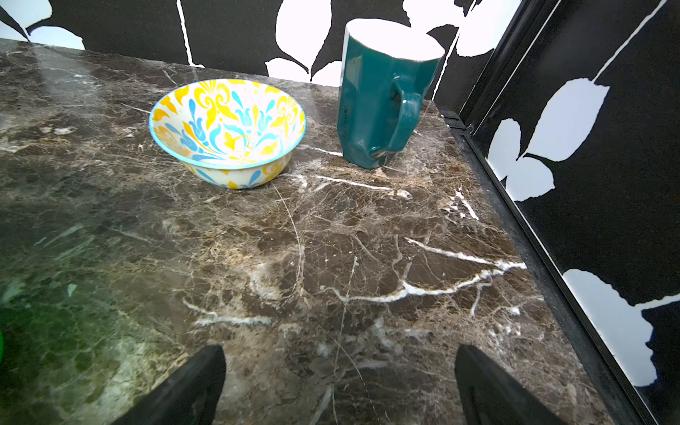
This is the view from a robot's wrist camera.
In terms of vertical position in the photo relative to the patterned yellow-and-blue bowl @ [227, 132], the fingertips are further down.
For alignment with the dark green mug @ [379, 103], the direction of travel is right.
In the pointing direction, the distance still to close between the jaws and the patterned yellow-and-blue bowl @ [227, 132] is 19.1 cm.
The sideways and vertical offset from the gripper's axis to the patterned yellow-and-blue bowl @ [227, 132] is 11.4 cm left and 5.2 cm up.
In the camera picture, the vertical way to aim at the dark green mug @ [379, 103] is up.
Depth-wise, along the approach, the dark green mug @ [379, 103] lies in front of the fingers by 15.6 cm.
